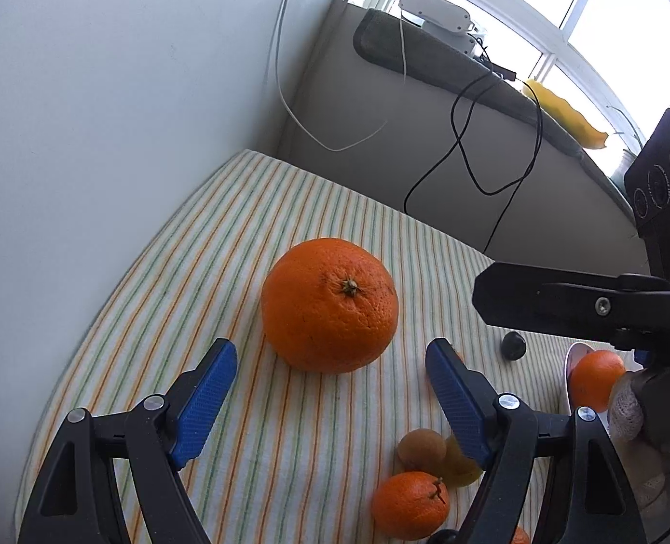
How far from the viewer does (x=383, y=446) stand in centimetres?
13.8

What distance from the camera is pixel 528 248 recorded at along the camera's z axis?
0.520 meters

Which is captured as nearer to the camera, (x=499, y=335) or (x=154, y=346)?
(x=154, y=346)

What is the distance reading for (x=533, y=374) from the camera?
0.219m

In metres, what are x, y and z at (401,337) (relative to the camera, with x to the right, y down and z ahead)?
(0.045, 0.044, 0.195)

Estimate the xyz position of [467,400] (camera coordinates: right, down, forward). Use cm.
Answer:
(3.8, 3.7, 7.4)

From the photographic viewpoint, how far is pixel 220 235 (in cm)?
18.7

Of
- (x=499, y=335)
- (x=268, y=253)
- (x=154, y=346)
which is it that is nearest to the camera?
(x=154, y=346)

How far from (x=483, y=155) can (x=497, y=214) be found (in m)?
0.126

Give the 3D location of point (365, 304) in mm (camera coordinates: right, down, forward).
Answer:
(14, 15, 135)

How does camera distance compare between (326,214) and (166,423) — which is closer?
(166,423)

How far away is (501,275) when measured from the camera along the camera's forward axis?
77mm

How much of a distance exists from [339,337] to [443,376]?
50 millimetres

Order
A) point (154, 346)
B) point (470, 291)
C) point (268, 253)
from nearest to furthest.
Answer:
point (154, 346) < point (268, 253) < point (470, 291)

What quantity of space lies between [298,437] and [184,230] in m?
0.145

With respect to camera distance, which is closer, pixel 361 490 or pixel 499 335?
pixel 361 490

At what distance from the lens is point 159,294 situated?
144 mm

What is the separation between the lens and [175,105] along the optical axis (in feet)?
0.403

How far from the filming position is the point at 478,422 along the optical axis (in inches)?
2.61

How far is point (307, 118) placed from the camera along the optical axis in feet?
1.371

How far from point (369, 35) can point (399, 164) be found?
0.210 meters

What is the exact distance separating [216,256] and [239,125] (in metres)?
0.134

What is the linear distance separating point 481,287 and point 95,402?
0.164m
